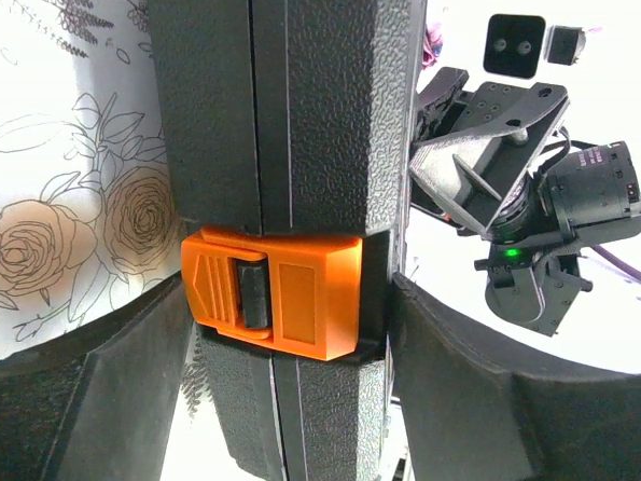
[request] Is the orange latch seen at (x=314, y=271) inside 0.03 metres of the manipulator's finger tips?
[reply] no
